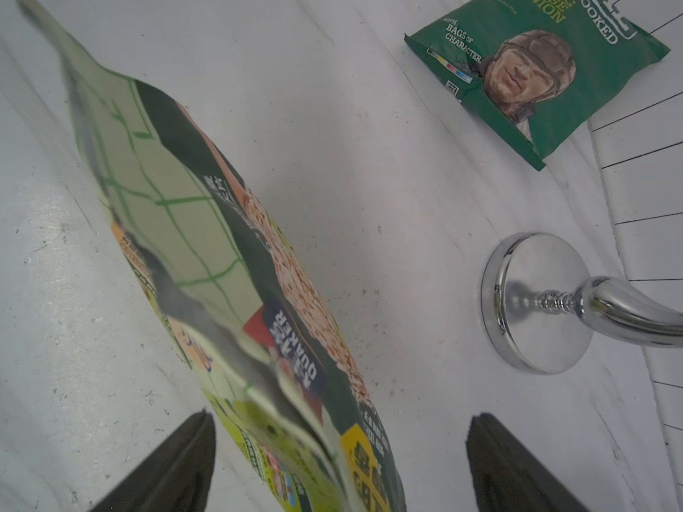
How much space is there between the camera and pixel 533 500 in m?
0.065

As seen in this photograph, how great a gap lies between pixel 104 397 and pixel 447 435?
299 mm

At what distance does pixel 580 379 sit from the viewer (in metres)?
0.376

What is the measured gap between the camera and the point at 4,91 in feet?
0.754

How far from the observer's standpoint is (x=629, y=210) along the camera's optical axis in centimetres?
42.2

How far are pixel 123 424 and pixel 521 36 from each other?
0.490m

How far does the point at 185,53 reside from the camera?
0.273 metres

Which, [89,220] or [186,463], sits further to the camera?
[89,220]

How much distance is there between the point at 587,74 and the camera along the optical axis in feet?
1.067

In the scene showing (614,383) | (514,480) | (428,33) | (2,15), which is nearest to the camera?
(514,480)

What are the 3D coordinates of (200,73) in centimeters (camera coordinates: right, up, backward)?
(-12.4, 15.1, -27.5)

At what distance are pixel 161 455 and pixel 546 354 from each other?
37.8 cm

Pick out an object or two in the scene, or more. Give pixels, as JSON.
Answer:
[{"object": "pouch", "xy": [198, 242]}]

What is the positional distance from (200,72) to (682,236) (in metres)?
0.566

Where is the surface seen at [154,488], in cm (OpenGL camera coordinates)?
(-3.9, -4.6, -6.7)

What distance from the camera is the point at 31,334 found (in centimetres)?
22.2

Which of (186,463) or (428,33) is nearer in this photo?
(186,463)

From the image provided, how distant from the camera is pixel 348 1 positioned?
331mm
